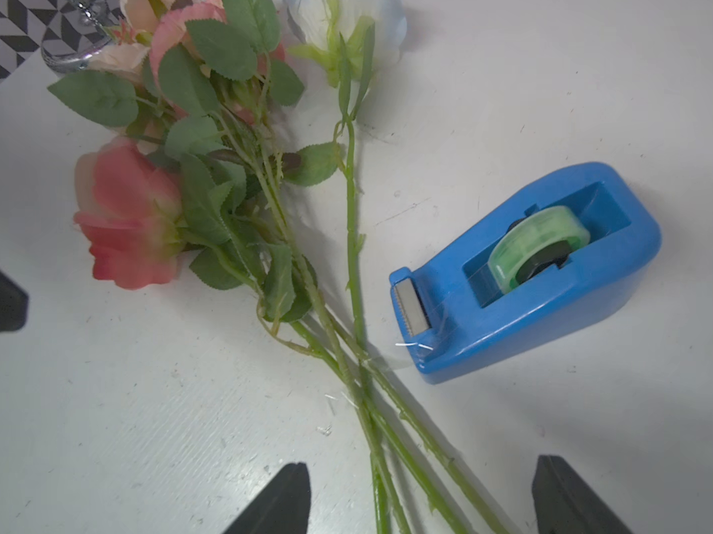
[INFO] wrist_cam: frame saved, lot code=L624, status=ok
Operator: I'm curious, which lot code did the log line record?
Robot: The log line recorded lot code L624.
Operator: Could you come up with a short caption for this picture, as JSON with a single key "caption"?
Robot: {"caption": "Long-stemmed flowers resting beside a desktop tape dispenser on a white surface"}
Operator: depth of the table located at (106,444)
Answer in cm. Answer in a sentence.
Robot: That's 21.3 cm.
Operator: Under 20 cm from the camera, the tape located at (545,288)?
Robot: Yes
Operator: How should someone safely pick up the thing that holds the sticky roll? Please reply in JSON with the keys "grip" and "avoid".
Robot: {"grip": "hold the sides of the solid body", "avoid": "touching the serrated cutting edge at the front"}
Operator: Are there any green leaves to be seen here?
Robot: Yes, there are green leaves growing among the blooms.
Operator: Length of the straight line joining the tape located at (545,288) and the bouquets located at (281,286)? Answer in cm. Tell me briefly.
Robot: Just about 13.9 cm.
